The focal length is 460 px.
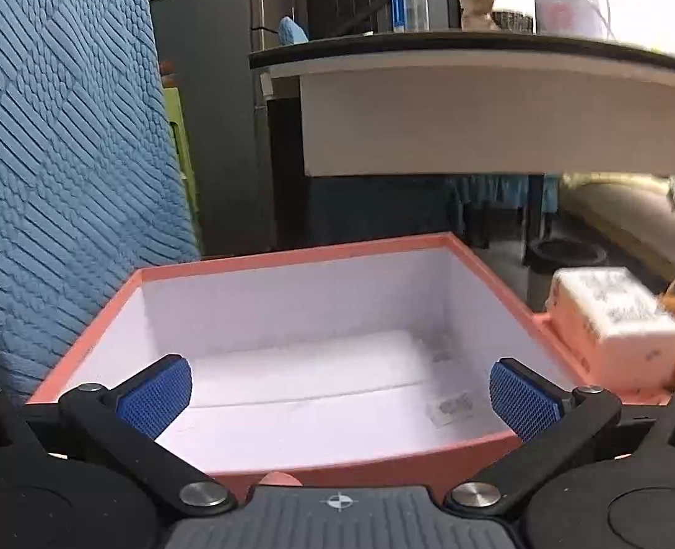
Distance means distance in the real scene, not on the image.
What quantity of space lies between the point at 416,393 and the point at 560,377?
190 millimetres

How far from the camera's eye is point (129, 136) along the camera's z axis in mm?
437

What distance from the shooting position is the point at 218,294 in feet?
1.575

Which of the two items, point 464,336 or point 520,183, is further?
point 520,183

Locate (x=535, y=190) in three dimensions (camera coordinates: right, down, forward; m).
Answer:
(0.783, -0.325, 1.700)

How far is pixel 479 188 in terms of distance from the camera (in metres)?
1.961

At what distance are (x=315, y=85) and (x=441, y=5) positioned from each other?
6.790ft

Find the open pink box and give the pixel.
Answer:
(319, 460)

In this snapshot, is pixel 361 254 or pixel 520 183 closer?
pixel 361 254

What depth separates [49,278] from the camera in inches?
12.02

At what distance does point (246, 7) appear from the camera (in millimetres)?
1655

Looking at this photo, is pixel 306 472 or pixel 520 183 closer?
pixel 306 472

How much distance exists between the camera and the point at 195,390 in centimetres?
44.5

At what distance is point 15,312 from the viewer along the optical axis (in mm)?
255

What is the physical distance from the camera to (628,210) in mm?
1485

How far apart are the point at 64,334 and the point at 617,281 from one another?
49.0 cm

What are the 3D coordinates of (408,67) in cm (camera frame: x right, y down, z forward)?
(9.7, -28.2, 58.7)

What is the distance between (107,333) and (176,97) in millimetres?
1566
